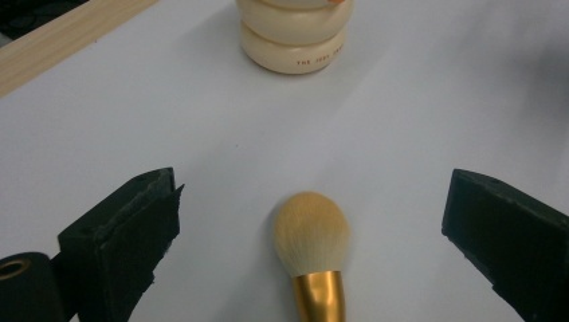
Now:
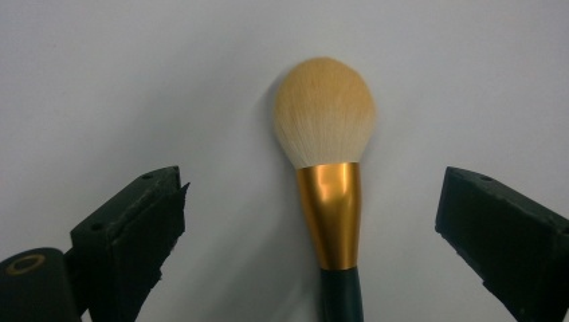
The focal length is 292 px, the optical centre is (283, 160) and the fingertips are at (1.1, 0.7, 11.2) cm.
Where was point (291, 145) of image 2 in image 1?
[287, 258]
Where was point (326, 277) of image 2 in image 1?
out of view
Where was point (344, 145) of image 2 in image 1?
[327, 257]
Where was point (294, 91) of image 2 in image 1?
[288, 217]
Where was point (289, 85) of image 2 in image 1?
[284, 212]
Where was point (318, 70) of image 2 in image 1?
[305, 200]
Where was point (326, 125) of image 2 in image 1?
[313, 242]
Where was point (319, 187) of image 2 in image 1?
[311, 291]
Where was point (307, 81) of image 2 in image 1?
[297, 208]
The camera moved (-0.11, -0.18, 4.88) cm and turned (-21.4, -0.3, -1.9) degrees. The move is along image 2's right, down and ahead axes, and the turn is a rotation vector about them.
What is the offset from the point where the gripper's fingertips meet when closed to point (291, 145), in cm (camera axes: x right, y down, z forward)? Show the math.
Match in image 1: (287, 258)
Lens distortion: small
Without the rotation = (287, 258) rotated by (21.4, 0.3, 1.9) degrees = (287, 146)
Shift in x = 287 - 291 = -4 px, too small to triangulate
Depth ≈ 13.1 cm
Right of the camera = (x - centre x) * depth / focal length = (291 - 283) * 13.1 / 292 = 0.4 cm
Down from the camera = (y - centre y) * depth / focal length = (145 - 160) * 13.1 / 292 = -0.7 cm
From the fingertips = (right, down, depth) - fingertips = (0.4, -0.7, 13.1) - (1.1, 0.7, 11.2) = (-0.7, -1.4, 1.9) cm
Between the fingers? no
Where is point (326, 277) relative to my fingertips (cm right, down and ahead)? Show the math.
Match in image 1: out of view, so can't triangulate
Depth ≈ 12.8 cm
Right of the camera = (x - centre x) * depth / focal length = (326 - 283) * 12.8 / 292 = 1.9 cm
Down from the camera = (y - centre y) * depth / focal length = (277 - 160) * 12.8 / 292 = 5.1 cm
From the fingertips = (right, down, depth) - fingertips = (1.9, 5.1, 12.8) - (1.1, 0.7, 11.2) = (0.8, 4.4, 1.6) cm
Between the fingers? no
